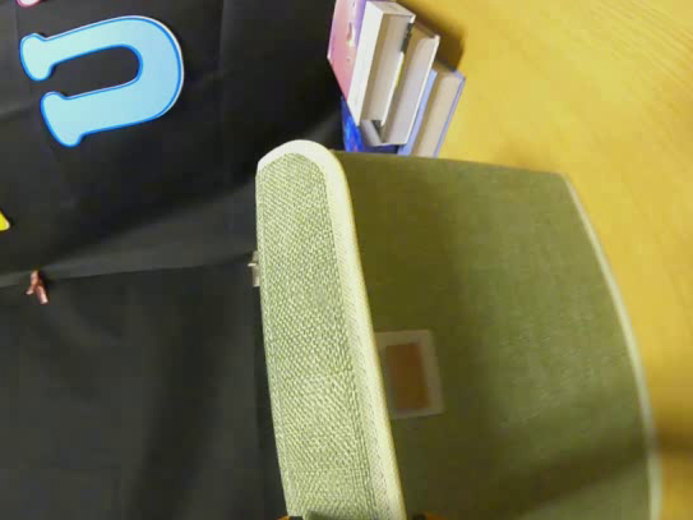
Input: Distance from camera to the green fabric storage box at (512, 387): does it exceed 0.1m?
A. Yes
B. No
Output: A
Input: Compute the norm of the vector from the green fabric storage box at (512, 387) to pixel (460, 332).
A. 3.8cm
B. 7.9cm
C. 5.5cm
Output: A
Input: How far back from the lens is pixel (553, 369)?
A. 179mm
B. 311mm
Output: A
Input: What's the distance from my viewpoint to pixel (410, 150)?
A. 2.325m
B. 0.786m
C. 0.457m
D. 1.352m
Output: C
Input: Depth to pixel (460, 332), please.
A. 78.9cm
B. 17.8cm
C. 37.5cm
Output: B
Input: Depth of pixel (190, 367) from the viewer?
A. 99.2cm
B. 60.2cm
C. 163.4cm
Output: A
